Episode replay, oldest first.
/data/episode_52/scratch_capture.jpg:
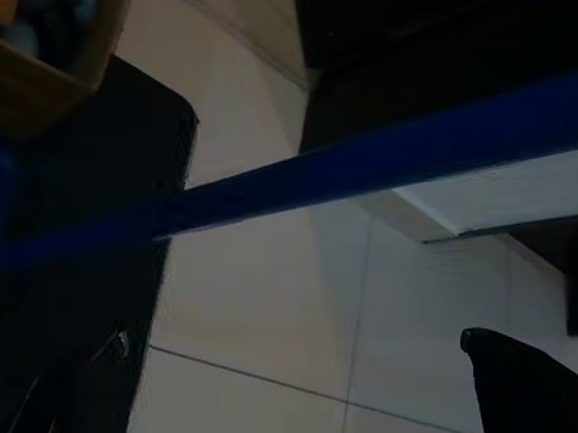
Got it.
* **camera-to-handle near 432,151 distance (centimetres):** 14.5
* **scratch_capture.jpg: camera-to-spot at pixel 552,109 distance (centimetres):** 12.5
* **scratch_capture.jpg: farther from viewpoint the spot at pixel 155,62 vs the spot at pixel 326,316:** spot at pixel 326,316
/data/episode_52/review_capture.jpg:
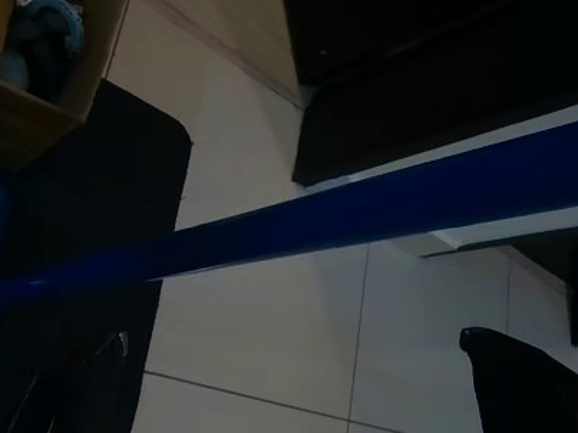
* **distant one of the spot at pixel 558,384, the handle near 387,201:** handle near 387,201
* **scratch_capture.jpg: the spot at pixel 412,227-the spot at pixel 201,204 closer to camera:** spot at pixel 201,204
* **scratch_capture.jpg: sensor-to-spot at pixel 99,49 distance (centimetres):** 50.5
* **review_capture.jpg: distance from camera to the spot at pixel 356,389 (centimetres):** 91.5
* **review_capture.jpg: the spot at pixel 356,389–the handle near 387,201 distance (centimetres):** 82.1
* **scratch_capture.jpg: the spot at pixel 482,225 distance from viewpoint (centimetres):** 99.6
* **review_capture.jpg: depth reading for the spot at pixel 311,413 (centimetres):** 85.4
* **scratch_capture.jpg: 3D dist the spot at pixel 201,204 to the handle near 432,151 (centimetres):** 9.0
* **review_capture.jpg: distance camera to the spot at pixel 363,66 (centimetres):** 88.3
